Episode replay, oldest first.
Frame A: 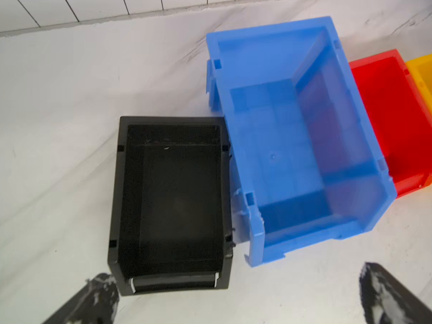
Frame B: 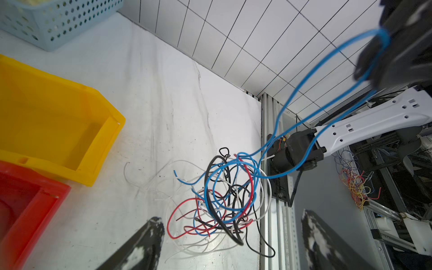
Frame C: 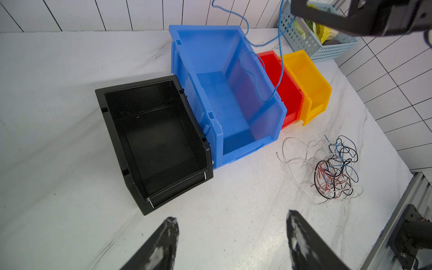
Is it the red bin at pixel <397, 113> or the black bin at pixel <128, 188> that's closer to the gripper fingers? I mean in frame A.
Considering the red bin at pixel <397, 113> and the black bin at pixel <128, 188>, the one nearest the gripper tips turns out to be the black bin.
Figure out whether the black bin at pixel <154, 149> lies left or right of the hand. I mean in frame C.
Horizontally, the black bin at pixel <154, 149> is offset from the gripper to the left.
